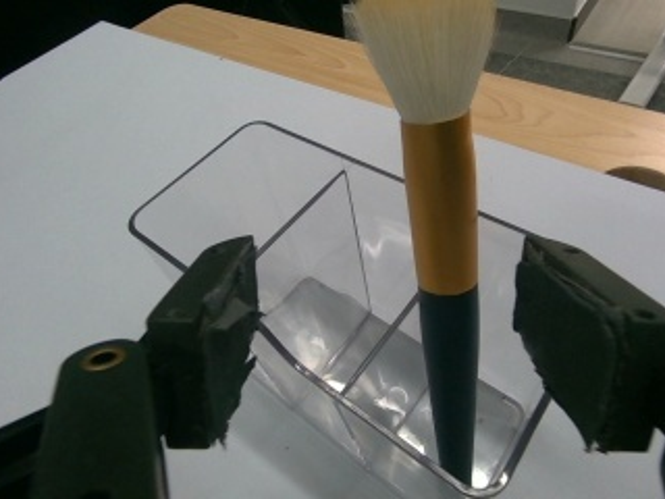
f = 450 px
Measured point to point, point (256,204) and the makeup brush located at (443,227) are 0.096m apart.
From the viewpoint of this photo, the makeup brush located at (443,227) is 0.106m away.
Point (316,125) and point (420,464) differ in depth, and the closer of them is point (420,464).
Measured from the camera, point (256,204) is 0.183m away.
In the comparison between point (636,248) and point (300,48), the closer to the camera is point (636,248).
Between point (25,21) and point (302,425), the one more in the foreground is point (302,425).
